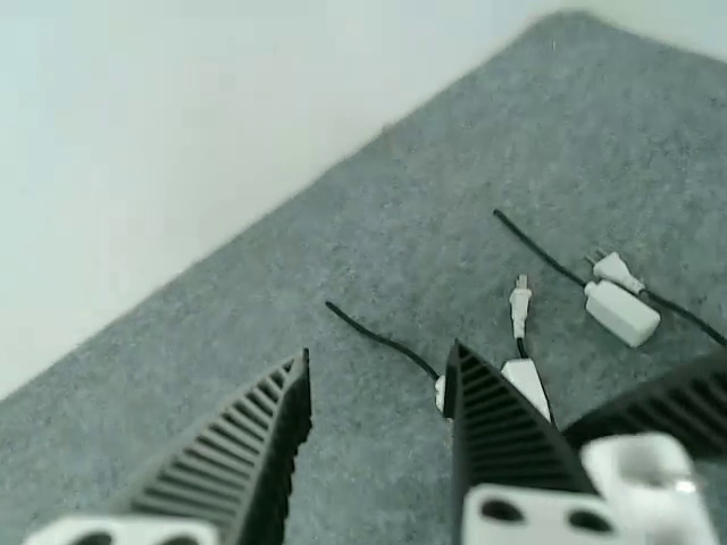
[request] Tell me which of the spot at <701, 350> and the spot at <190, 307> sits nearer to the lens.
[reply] The spot at <701, 350>.
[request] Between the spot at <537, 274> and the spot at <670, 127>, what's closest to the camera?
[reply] The spot at <537, 274>.
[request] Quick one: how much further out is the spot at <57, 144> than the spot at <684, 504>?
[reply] 31.0 cm.
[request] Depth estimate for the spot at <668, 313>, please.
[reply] 41.1 cm.
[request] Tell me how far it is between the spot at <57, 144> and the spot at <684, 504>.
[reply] 43.3 cm.
